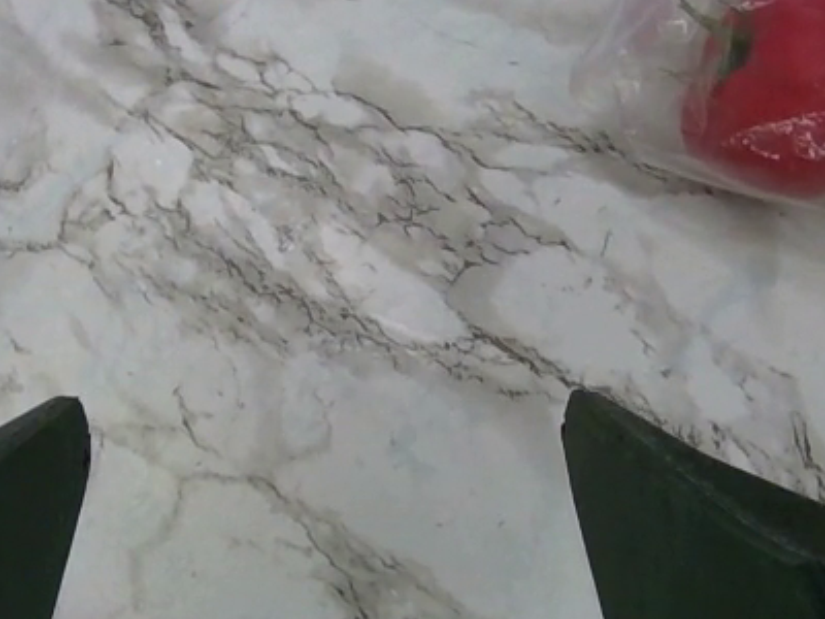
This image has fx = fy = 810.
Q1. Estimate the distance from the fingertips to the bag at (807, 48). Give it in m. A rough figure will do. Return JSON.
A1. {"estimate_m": 0.21}

